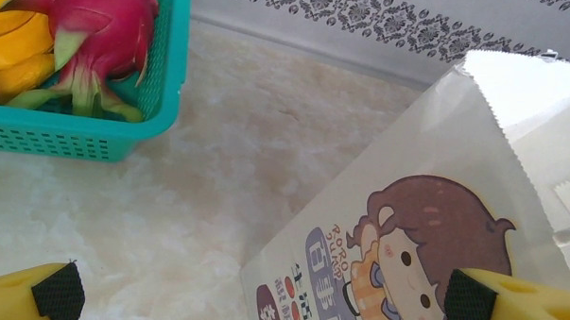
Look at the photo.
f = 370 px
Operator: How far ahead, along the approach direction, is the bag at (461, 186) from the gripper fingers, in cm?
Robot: 3.9 cm
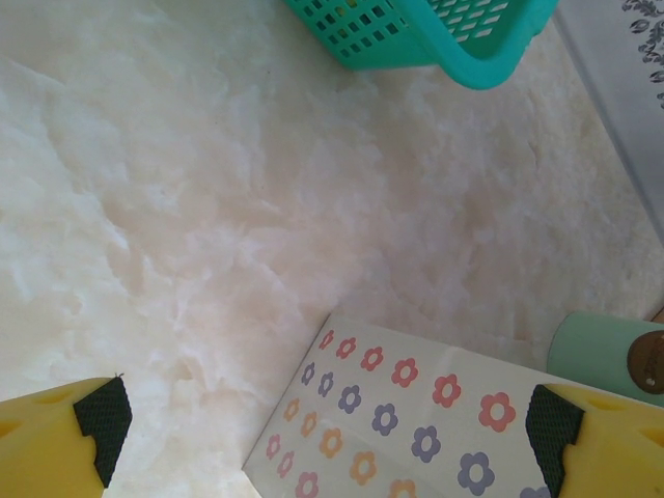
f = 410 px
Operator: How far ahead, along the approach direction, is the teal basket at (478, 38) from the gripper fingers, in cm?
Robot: 17.1 cm
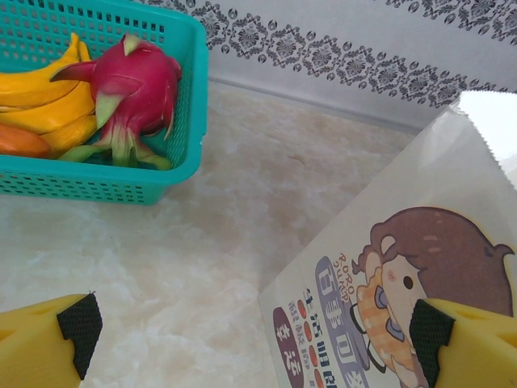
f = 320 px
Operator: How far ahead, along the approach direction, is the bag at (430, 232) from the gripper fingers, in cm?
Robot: 4.1 cm
